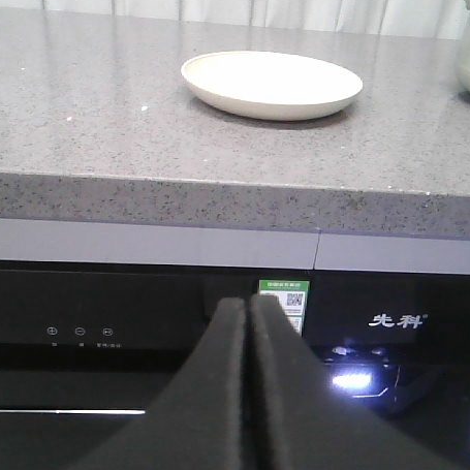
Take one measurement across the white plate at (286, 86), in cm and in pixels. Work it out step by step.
Real span: about 17.6 cm
Edges: (185, 79), (358, 92)
Span in the image = sqrt((358 - 185)^2 + (92 - 79)^2) = 173 px
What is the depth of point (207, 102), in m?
0.506
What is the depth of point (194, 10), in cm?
97.6
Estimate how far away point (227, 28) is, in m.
0.946
